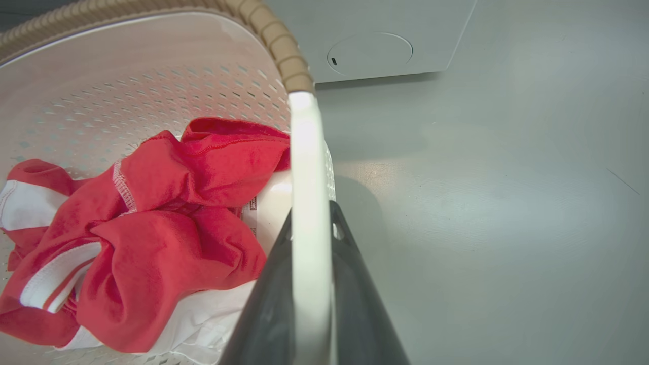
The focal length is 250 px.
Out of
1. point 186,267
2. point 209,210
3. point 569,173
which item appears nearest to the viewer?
point 186,267

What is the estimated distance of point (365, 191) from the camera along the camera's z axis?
327 mm

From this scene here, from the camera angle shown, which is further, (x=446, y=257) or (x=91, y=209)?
(x=446, y=257)

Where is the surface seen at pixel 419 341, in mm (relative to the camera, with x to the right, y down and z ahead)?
(114, 171, 296)

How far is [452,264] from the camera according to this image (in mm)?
302

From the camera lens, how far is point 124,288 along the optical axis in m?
0.148

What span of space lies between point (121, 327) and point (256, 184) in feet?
0.426

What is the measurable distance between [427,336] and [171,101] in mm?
364

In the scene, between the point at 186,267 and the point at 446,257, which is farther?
the point at 446,257

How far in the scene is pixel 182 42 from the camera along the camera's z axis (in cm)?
15.2

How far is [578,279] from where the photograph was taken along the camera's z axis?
10.21 inches

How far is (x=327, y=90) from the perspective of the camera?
1.197 feet

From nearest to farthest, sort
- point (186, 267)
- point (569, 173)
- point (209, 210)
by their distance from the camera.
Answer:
point (186, 267) → point (209, 210) → point (569, 173)

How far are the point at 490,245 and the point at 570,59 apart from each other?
23.9cm

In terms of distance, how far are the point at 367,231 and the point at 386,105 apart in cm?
17.6

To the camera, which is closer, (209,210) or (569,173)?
(209,210)

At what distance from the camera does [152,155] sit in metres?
0.174

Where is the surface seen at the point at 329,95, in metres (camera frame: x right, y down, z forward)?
(0.007, -0.155, 0.363)

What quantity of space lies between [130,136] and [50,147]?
0.066m

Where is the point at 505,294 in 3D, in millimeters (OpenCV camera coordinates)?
(210, 109, 281)

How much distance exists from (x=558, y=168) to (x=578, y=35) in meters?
0.163

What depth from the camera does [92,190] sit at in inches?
6.72

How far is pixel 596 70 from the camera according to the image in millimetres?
267
